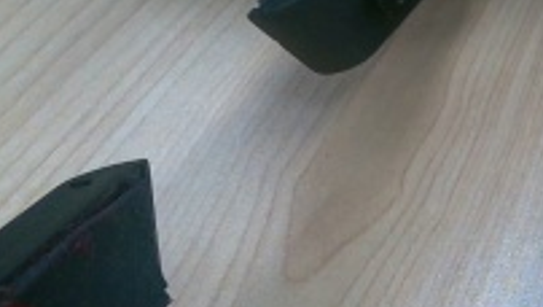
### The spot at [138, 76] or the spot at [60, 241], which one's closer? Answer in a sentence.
The closer one is the spot at [60, 241].

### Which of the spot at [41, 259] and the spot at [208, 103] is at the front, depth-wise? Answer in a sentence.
The nearer one is the spot at [41, 259].

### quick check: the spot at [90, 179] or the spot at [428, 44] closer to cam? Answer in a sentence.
The spot at [90, 179] is nearer the lens.

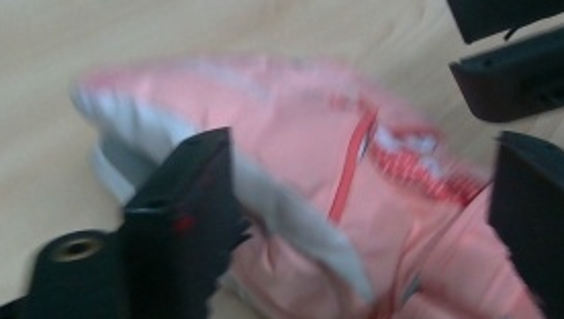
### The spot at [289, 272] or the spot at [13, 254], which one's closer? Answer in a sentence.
The closer one is the spot at [289, 272].

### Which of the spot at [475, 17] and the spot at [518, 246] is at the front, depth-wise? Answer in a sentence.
The nearer one is the spot at [518, 246].

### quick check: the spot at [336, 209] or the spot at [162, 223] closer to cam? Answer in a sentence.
The spot at [162, 223] is nearer the lens.

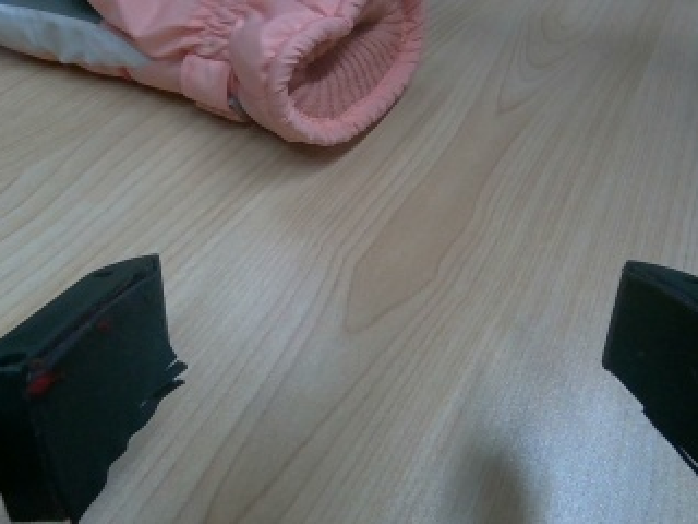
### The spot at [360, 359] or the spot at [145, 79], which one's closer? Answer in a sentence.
The closer one is the spot at [360, 359].

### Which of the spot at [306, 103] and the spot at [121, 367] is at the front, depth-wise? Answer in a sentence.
The nearer one is the spot at [121, 367].

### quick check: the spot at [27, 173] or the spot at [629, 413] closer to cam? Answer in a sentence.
The spot at [629, 413] is nearer the lens.

